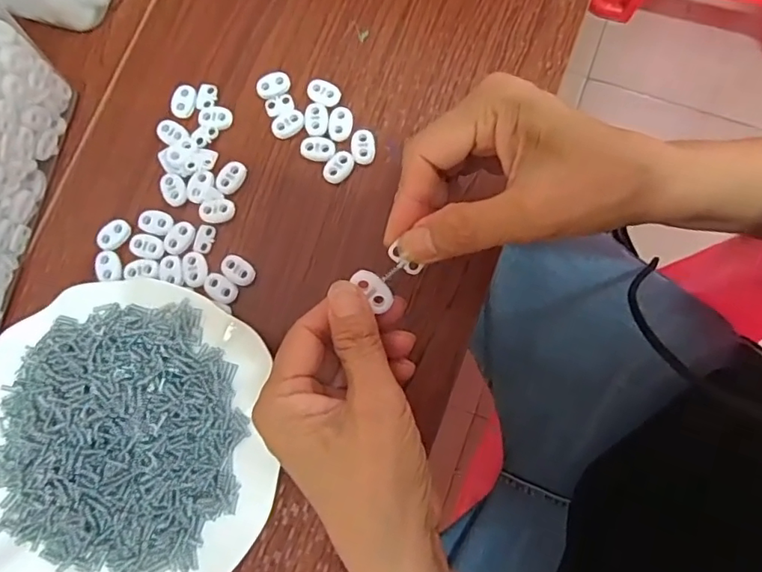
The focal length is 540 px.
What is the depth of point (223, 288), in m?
0.33
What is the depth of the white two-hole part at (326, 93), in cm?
35.7
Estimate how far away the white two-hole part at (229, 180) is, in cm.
34.9
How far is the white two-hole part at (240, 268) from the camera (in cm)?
33.7
